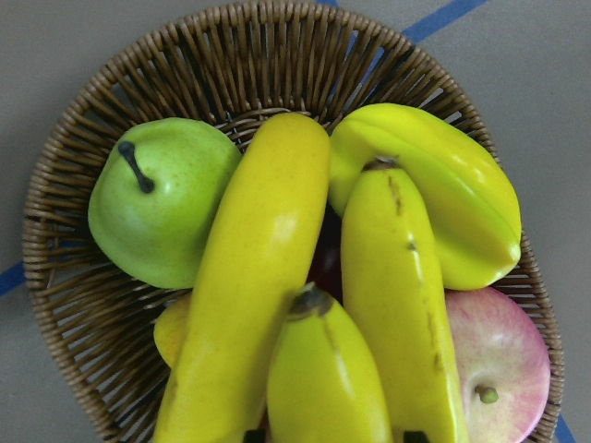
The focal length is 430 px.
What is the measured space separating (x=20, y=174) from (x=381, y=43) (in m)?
0.196

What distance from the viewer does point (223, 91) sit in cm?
21.3

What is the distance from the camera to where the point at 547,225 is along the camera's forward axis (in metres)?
0.267

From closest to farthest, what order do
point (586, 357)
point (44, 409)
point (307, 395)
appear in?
point (307, 395), point (44, 409), point (586, 357)

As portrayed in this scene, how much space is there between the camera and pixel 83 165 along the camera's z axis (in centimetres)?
19.8

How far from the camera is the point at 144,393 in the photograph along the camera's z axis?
211mm

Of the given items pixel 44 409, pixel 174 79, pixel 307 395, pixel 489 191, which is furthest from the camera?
pixel 44 409

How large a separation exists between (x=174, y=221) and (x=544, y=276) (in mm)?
234

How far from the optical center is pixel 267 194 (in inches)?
5.91

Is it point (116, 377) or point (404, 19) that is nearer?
point (116, 377)

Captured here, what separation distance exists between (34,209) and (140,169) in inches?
2.42

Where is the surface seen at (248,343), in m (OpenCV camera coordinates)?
(-0.016, 0.041, 0.142)

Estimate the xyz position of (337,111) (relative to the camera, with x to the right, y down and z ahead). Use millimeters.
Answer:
(22, -58, 226)

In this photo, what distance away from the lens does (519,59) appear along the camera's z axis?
0.828 feet

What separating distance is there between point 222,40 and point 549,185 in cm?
21.3

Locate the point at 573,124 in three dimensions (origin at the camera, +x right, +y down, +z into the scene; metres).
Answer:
(0.171, -0.059, 0.262)

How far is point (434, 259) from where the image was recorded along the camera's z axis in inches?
5.86

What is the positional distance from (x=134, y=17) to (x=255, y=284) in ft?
0.544

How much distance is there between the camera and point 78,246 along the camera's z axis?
0.200 meters

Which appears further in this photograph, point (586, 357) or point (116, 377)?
point (586, 357)

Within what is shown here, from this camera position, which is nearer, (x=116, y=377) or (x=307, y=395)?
(x=307, y=395)

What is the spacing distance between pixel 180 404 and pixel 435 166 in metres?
0.130

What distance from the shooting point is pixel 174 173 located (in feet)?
0.524
